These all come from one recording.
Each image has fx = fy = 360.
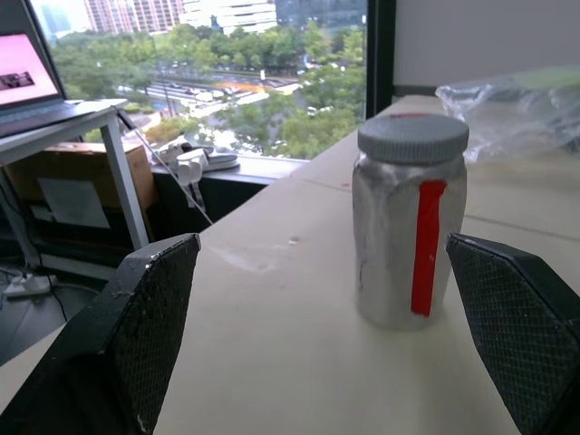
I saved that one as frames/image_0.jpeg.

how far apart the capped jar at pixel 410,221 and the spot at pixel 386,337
62 millimeters
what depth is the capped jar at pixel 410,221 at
155 millimeters
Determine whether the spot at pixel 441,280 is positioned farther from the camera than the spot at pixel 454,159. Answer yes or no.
Yes
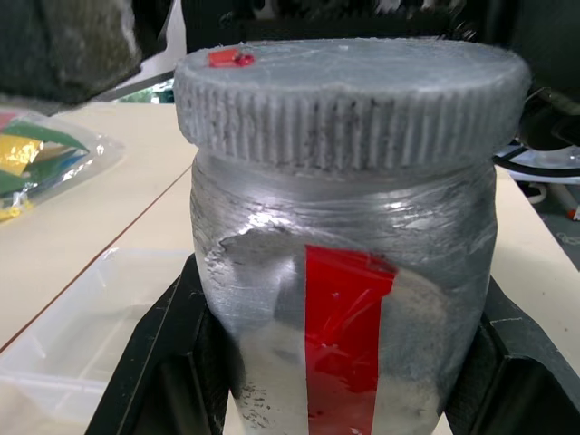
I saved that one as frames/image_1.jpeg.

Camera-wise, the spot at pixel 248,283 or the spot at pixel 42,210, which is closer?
The spot at pixel 248,283
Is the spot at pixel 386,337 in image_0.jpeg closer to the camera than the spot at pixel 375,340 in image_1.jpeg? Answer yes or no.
No
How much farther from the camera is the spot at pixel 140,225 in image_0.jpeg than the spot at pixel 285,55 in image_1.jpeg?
904 millimeters
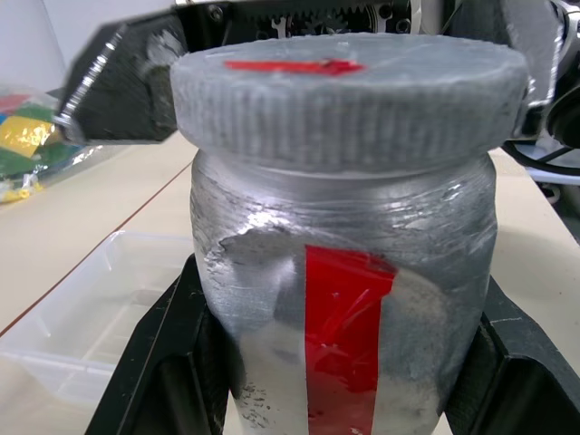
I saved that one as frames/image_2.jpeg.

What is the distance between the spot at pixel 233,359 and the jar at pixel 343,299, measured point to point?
26 millimeters
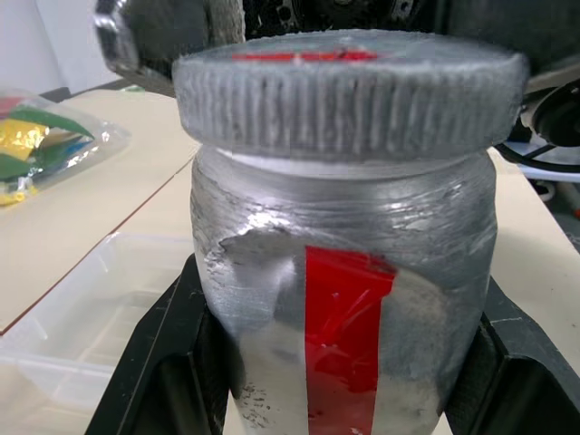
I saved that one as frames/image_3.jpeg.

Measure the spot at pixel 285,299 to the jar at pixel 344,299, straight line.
9 millimeters
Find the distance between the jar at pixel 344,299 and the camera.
53 millimeters
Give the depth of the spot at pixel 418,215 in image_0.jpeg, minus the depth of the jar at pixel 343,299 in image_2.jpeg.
99 millimeters
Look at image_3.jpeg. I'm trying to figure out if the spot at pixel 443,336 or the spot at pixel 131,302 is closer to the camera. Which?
The spot at pixel 443,336
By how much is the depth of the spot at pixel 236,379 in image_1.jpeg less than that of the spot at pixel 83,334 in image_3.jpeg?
130 millimeters
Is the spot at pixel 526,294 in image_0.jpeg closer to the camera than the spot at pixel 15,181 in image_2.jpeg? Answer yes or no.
Yes
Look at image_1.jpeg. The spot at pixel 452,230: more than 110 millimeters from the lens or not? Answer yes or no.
No
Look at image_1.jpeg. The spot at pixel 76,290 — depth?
222 millimeters
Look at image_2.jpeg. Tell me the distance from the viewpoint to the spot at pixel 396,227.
52 millimeters
